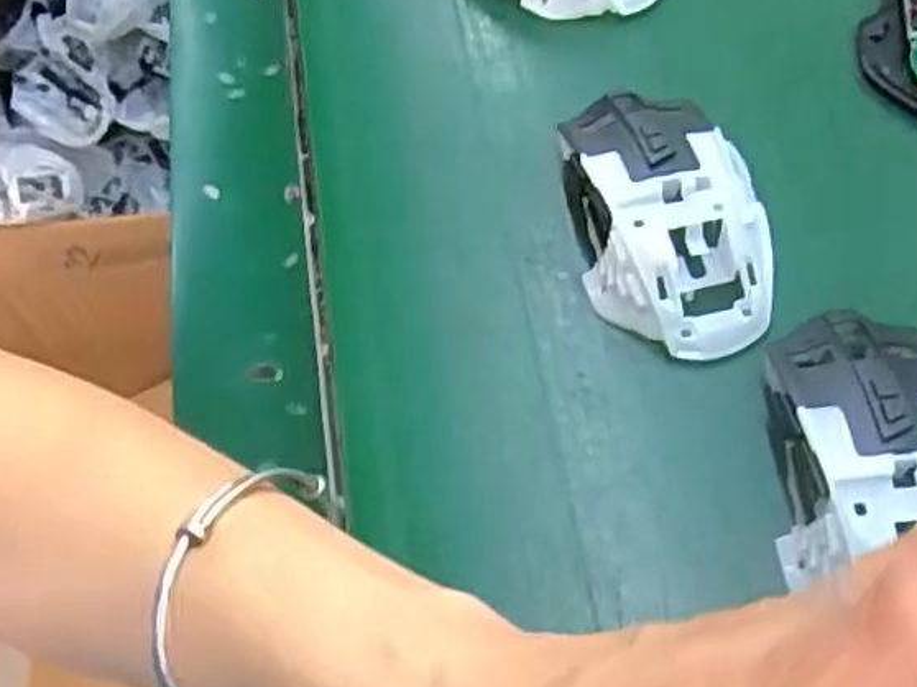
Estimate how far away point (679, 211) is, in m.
0.34
